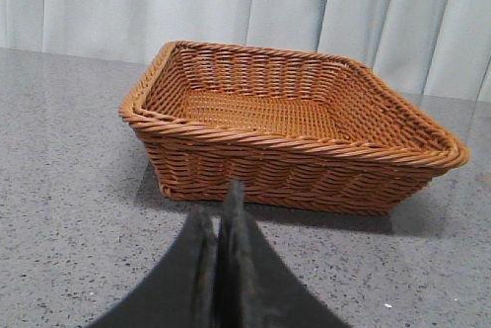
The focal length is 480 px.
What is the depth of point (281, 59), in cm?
61.6
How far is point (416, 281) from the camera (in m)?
0.295
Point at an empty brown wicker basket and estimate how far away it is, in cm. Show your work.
Location: (293, 143)
Edges: (119, 115), (464, 143)
Size in the image = sqrt((464 - 119)^2 + (143 - 115)^2) = 346 px
Physical size: about 24.0 cm
Distance = focal length * physical size / size in the image = 480 * 24.0 / 346 = 33.3 cm
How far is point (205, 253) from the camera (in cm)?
10.1
